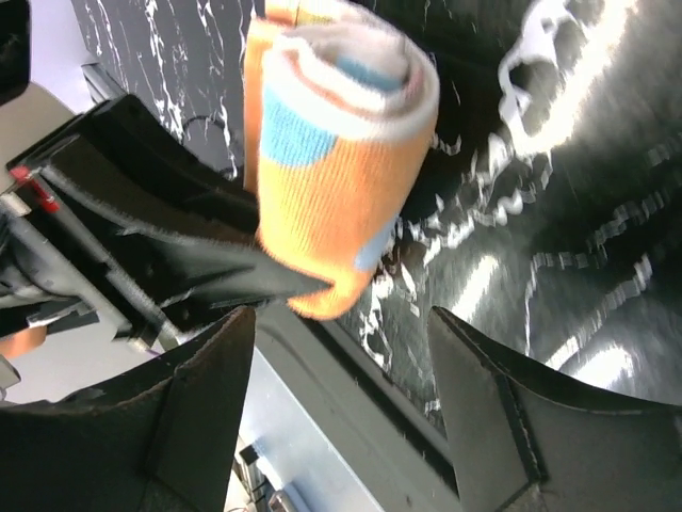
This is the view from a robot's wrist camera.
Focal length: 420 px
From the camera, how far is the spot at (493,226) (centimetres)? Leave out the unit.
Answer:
15
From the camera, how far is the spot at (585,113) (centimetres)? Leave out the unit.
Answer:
11
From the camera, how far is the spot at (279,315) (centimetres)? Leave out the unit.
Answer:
35
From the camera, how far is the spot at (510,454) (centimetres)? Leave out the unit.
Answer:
7
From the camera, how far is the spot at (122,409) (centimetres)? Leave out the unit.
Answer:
6
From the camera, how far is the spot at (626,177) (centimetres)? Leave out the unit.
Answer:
11
